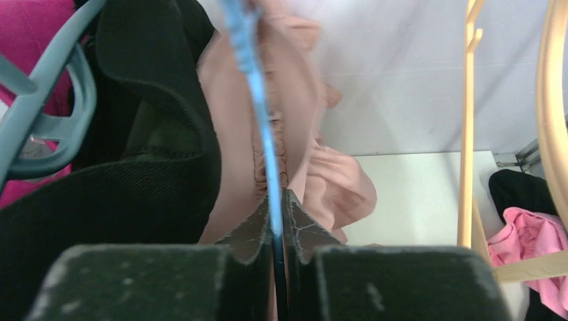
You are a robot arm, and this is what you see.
Query: Depth reading at point x=130, y=69? Tell me briefly.
Result: From where the picture was taken, point x=130, y=69 is about 12.4 cm away.
Query: Which is nearer in depth, point x=425, y=110 or point x=237, y=300? Tell me briefly.
Result: For point x=425, y=110 versus point x=237, y=300, closer to the camera is point x=237, y=300.
Query: Does point x=494, y=106 fall at a range of less than 20 cm from the camera? Return a boolean.
Result: false
Query: Which is nearer to the camera, would you say: point x=244, y=265 or point x=207, y=136? Tell me briefly.
Result: For point x=244, y=265 versus point x=207, y=136, closer to the camera is point x=244, y=265.
Query: What is the distance between the camera and point x=103, y=217? Tell me briefly.
Result: The range from the camera to point x=103, y=217 is 10.2 cm.
